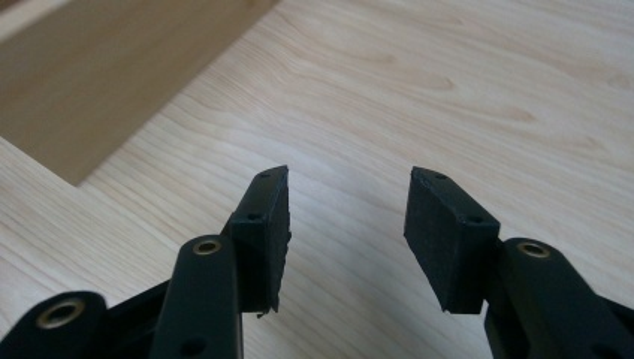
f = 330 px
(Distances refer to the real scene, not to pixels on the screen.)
From the spot at (63, 335) to the spot at (358, 325) it is 111 mm.
Seen from the camera, the spot at (23, 255) lies at a depth of 152 mm.
The spot at (63, 335) sits 49 mm from the camera.
The distance between the camera and the spot at (423, 17) comes out to 236 mm.
In camera coordinates, the spot at (446, 249) has a depth of 78 mm.
The spot at (358, 325) has a depth from the camera of 137 mm.
In camera coordinates, the spot at (314, 151) has a depth of 179 mm.
A straight line from the spot at (446, 249) to the spot at (23, 255) would be 186 mm long.
